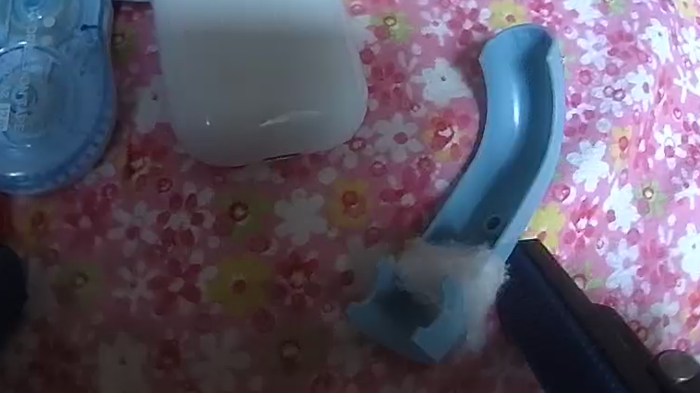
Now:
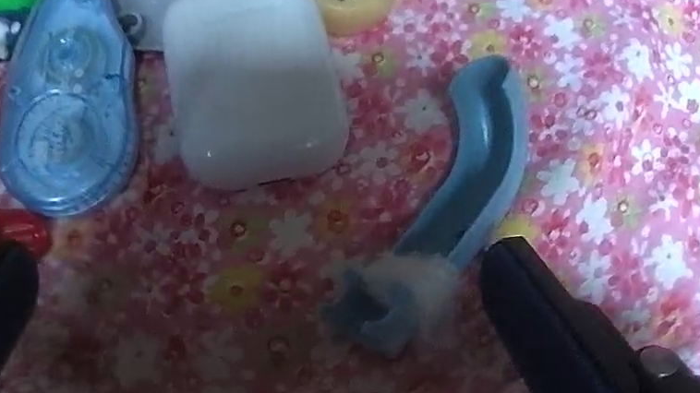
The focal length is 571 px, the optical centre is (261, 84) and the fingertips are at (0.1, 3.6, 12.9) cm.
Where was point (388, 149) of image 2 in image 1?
[407, 123]
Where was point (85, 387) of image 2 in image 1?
out of view
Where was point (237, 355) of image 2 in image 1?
[244, 362]
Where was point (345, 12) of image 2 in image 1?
out of view
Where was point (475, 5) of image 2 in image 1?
out of view
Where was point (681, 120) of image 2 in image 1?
[698, 106]
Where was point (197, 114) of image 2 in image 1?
[192, 76]
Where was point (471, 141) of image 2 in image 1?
[500, 117]
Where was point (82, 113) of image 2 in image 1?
[51, 71]
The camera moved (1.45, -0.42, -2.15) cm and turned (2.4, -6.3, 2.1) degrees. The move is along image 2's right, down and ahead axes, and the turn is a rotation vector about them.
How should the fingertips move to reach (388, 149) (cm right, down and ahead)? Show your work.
In image 1: (407, 123)
Lens distortion: small
Corrected for the turn = (407, 123) rotated by (-2.4, 6.3, -2.1) degrees = (479, 142)
Disparity in x = 479 - 388 = 91 px
Pixels from centre = 479 - 261 = 218 px
Depth = (focal length * move right - pixels from centre * move ahead) / disparity = (571 * 1.45 - 218 * (-2.15)) / 91 = (827.95 - (-468.7)) / 91 = 1296.65 / 91 = 14.2 cm
Right of the camera = (x - centre x) * depth / focal length = (388 - 261) * 14.2 / 571 = 3.2 cm
Down from the camera = (y - centre y) * depth / focal length = (149 - 84) * 14.2 / 571 = 1.6 cm
From the fingertips = (right, down, depth) - fingertips = (3.2, 1.6, 14.2) - (0.1, 3.6, 12.9) = (3.1, -2.0, 1.3) cm
Would the fingertips close on that exact spot? no
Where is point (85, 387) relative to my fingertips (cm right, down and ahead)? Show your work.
In image 1: out of view, so can't triangulate
Depth by eye: about 11.4 cm
Right of the camera: about -4.1 cm
Down from the camera: about 7.0 cm
From the fingertips = (right, down, depth) - fingertips = (-4.1, 7.0, 11.4) - (0.1, 3.6, 12.9) = (-4.2, 3.4, -1.5) cm
Would the fingertips close on that exact spot? no
